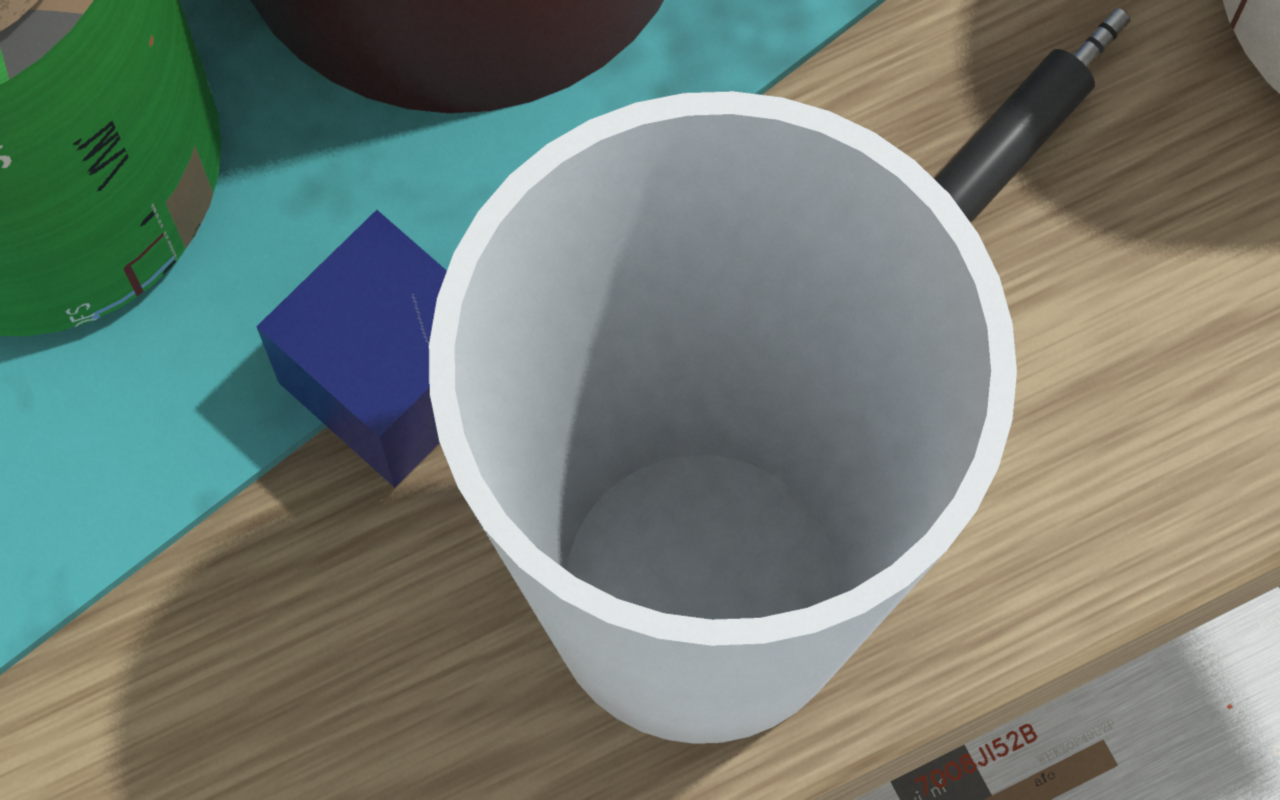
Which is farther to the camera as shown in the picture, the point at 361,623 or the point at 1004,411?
the point at 361,623

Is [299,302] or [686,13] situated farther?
[686,13]

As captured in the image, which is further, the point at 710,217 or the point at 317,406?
the point at 317,406

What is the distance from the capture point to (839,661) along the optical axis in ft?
1.158

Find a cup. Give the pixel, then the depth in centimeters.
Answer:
(719,398), 39.5 centimeters

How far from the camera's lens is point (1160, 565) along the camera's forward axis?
16.28 inches

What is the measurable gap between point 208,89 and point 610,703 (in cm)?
11.9

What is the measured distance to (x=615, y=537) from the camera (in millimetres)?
411

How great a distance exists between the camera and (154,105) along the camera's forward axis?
0.381m

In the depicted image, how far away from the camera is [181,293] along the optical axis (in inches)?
16.74

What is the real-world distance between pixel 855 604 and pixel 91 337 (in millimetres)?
171

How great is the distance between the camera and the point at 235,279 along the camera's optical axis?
426mm

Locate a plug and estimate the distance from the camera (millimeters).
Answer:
[1025,121], 428 millimeters

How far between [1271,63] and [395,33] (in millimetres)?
144

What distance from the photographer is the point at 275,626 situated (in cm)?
41.0

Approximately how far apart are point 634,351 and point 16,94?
93 mm

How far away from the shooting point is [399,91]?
0.430 m

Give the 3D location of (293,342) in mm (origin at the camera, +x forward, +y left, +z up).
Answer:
(395, 52, 9)

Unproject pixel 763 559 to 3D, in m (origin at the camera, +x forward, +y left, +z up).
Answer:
(0.410, -0.019, -0.025)
